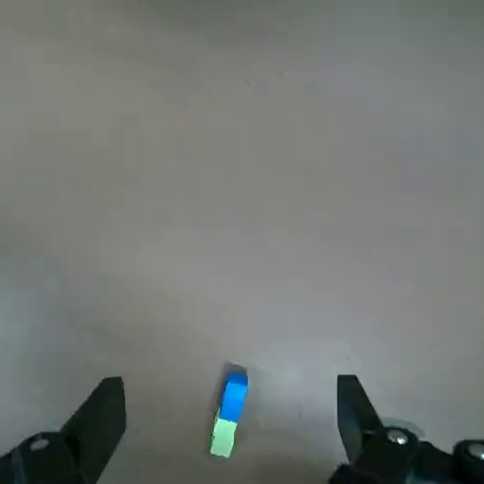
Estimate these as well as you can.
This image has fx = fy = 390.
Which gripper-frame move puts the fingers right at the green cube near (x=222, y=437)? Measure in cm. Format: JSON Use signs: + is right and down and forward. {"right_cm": -2.5, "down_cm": 15.9, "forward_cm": 20.6}
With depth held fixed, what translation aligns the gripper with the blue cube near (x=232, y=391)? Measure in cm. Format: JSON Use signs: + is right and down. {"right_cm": -1.4, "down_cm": 10.8}
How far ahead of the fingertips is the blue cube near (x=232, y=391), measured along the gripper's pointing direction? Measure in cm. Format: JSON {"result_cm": 19.9}
